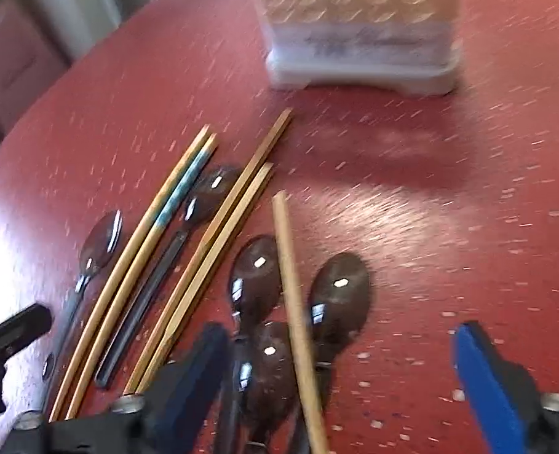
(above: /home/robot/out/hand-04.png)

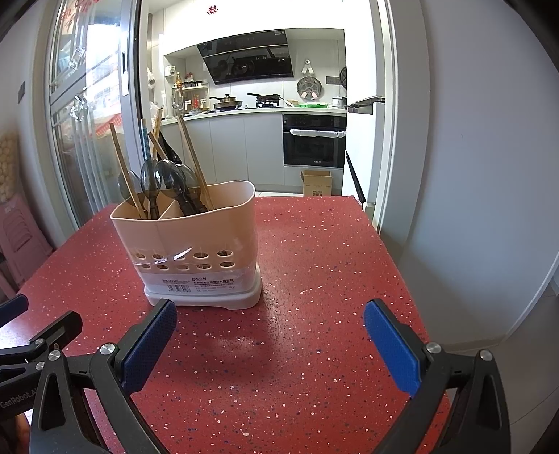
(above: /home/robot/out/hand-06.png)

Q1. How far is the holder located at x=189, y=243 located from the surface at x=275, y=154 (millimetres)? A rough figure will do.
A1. 1816

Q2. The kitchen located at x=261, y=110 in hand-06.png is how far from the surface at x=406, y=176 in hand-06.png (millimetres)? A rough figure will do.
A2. 1655

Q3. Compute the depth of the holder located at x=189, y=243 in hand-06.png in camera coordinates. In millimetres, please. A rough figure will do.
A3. 196

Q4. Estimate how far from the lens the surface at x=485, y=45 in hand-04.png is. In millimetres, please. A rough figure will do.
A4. 287

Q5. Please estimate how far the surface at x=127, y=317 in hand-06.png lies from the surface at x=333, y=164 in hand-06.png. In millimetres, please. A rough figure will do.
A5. 1855

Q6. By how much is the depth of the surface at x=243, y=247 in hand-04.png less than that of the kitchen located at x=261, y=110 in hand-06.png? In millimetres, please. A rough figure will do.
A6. 1482

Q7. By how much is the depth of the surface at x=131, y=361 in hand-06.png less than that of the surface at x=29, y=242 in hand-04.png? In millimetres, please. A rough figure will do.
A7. 228

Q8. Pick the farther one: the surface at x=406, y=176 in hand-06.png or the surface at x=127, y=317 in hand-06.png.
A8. surface at x=406, y=176 in hand-06.png

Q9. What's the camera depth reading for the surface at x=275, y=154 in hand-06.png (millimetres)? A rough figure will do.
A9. 1890

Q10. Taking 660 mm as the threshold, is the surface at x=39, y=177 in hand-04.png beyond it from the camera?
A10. no

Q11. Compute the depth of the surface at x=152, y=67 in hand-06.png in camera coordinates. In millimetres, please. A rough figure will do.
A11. 1674

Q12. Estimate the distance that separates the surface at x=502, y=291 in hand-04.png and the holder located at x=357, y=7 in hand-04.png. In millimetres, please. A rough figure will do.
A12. 212

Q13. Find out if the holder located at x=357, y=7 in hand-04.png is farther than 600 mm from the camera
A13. no

